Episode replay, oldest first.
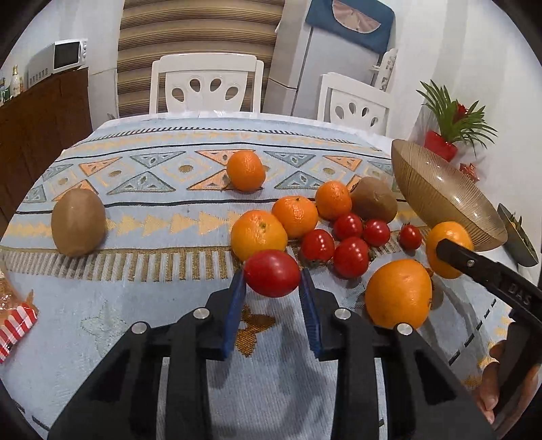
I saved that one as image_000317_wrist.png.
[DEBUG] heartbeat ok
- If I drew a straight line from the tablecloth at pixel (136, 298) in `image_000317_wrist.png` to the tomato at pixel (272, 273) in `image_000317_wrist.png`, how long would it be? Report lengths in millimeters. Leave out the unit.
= 102
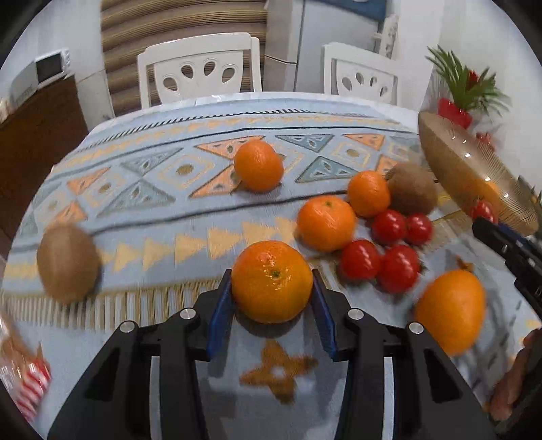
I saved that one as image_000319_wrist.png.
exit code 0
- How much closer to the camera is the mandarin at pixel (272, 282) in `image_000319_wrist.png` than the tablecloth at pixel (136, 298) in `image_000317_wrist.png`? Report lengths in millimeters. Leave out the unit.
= 27
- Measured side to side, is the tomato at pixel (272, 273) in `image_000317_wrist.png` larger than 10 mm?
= Yes.
